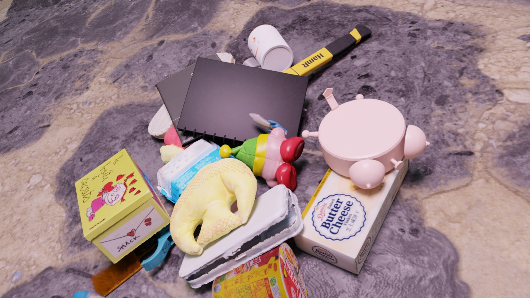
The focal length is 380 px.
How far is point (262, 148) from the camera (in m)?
0.626
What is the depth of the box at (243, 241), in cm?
58.4
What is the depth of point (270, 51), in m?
0.866
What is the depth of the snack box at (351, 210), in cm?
59.4
